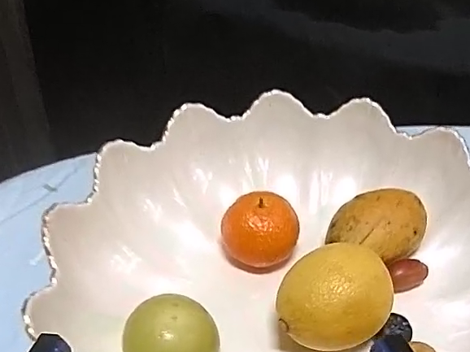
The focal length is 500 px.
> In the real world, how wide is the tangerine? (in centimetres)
4.7
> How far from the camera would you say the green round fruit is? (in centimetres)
22.0
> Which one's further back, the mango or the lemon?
mango
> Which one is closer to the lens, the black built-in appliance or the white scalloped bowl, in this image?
white scalloped bowl
